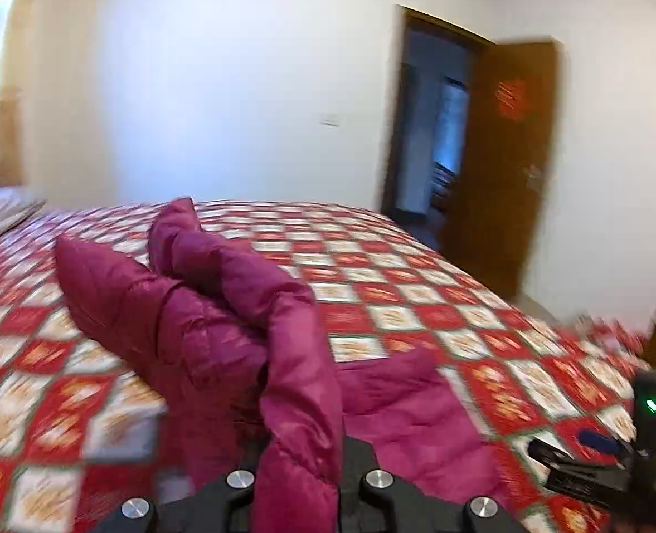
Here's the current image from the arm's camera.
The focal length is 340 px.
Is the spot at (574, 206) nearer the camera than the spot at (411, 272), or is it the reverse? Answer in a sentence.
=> The spot at (411, 272) is closer.
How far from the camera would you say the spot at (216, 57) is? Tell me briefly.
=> Close to 1.86m.
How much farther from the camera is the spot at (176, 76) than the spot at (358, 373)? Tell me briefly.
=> Roughly 1.44m.
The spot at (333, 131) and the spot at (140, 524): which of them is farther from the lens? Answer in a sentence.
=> It would be the spot at (333, 131).
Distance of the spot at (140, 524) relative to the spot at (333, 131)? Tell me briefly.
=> roughly 2.46m
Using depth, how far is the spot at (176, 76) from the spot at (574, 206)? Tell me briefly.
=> Roughly 2.65m.
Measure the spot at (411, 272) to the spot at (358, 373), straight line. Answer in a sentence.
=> They're about 0.47m apart.
